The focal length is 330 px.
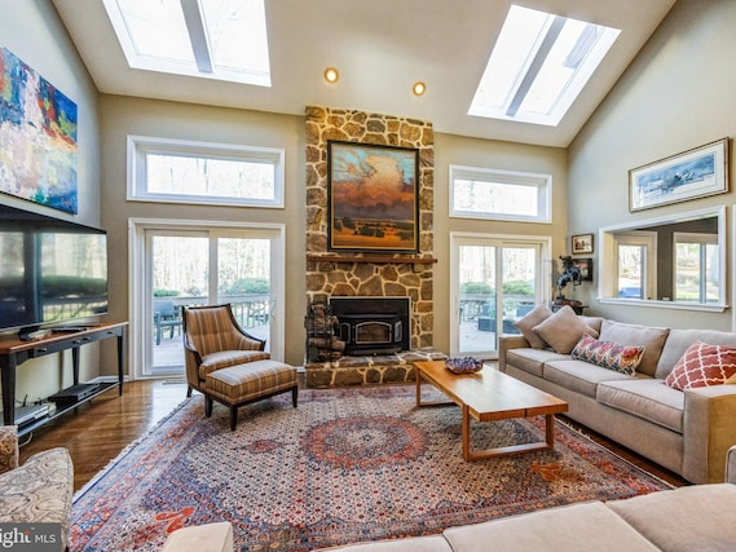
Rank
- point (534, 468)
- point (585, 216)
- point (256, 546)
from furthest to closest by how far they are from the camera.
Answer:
point (585, 216), point (534, 468), point (256, 546)

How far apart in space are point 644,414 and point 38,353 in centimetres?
443

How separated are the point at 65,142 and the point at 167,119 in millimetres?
1117

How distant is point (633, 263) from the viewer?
4.90m

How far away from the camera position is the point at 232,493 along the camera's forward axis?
1978mm

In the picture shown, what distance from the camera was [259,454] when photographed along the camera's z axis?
2.39 m

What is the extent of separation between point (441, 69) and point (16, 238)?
4.52 metres

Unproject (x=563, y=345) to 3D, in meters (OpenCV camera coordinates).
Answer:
(2.10, 0.75, 3.41)

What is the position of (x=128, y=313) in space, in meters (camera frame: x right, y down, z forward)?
(-2.91, 0.46, 4.20)

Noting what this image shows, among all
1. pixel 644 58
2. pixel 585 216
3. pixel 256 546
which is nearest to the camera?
pixel 256 546

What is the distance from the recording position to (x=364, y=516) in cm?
174

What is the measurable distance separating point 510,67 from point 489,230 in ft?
7.38

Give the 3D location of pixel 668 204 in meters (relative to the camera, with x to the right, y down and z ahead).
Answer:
(3.70, -0.88, 3.84)

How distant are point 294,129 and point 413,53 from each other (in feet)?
5.90

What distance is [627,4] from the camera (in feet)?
12.0

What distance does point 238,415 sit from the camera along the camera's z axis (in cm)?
307

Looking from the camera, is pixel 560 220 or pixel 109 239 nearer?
pixel 109 239

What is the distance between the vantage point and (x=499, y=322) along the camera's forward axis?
16.9 feet

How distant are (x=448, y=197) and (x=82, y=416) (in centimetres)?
488

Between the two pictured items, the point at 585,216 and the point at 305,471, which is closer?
the point at 305,471

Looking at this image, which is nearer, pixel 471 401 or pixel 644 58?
pixel 471 401

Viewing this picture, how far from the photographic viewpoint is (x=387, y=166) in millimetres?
4604

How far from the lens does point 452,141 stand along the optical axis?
4.98 m
